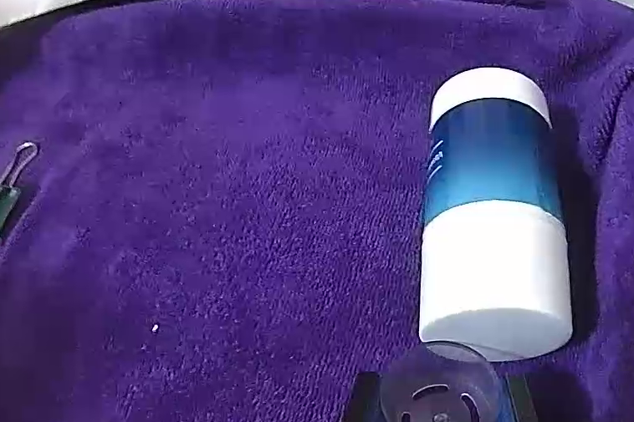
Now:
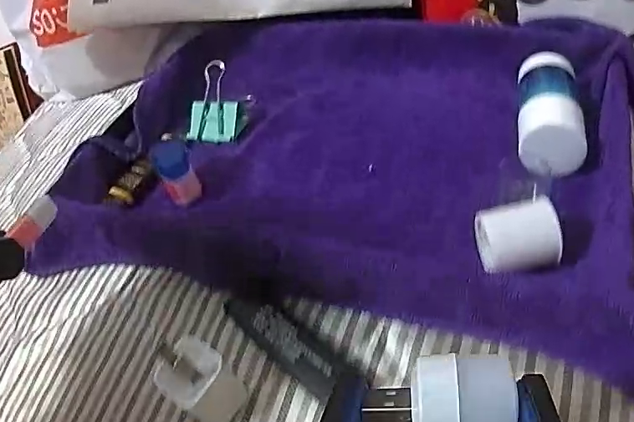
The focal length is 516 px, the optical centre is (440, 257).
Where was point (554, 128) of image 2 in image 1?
[499, 313]
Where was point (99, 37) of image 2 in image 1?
out of view
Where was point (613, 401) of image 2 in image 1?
out of view
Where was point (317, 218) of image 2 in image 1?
out of view
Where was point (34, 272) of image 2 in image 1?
out of view
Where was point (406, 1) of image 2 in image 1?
out of view
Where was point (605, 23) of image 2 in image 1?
out of view
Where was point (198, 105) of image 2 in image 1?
out of view
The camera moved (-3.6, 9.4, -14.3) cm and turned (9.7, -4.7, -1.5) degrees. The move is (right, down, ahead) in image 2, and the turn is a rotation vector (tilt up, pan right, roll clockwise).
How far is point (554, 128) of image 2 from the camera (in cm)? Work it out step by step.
In image 1: (499, 313)
Lens distortion: small
With the camera's turn undone = (499, 313) rotated by (-9.7, 4.7, 1.5) degrees = (543, 408)
Disparity in y = 408 - 128 = 280 px
Pixels from centre = 408 - 257 = 151 px
Depth = (focal length * move down - pixels from centre * move ahead) / disparity = (516 * 9.4 - 151 * (-14.3)) / 280 = (4850.4 - (-2159.3)) / 280 = 7009.7 / 280 = 25.0 cm
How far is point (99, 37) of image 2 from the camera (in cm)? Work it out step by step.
In image 1: out of view, so can't triangulate
Depth by eye ~ 34.5 cm
